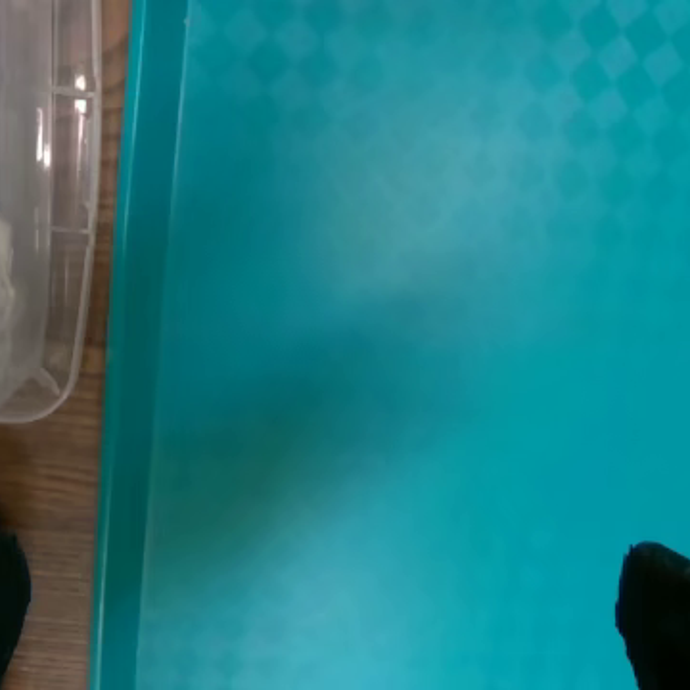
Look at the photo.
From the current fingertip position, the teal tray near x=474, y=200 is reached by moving 5.5 cm right, 2.0 cm up and 16.0 cm forward.
